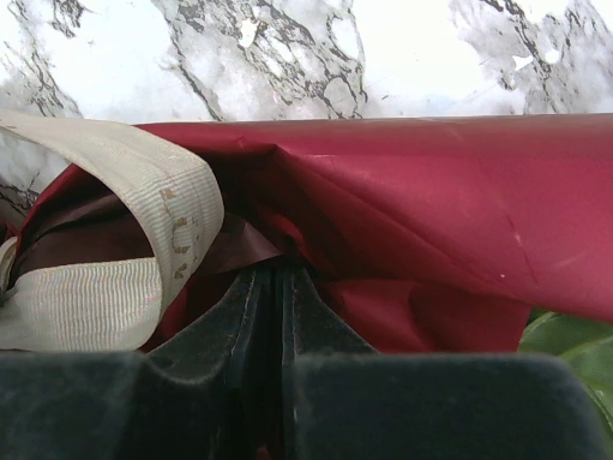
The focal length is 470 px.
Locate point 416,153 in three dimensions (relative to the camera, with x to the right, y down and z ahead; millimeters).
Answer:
(24, -17, 105)

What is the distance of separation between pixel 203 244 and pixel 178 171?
20mm

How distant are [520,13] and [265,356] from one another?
13.0 cm

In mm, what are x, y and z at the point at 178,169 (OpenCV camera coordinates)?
(-29, -14, 107)

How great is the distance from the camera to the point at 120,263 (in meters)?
0.121

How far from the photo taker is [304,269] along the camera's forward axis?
0.133 m

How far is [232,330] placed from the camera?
0.291 feet

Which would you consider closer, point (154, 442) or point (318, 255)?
point (154, 442)

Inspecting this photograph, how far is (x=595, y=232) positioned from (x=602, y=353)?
0.062 m

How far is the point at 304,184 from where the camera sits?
0.114 meters

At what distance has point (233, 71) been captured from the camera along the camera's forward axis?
148 mm

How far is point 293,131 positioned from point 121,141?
0.041 meters

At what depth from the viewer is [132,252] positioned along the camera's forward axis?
0.401ft

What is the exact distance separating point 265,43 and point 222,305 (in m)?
0.087

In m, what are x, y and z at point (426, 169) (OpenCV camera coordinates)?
(0.026, -0.013, 0.102)

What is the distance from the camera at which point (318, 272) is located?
133 millimetres

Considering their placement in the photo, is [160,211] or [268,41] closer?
[160,211]

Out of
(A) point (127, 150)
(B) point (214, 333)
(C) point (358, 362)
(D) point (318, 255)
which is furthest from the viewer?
(D) point (318, 255)

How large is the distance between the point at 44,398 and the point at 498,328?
4.20 inches

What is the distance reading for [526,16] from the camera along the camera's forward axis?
14.3cm

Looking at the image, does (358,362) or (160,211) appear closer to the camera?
(358,362)

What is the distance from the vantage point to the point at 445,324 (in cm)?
12.1

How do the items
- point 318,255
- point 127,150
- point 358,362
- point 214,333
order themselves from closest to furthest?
point 358,362, point 214,333, point 127,150, point 318,255
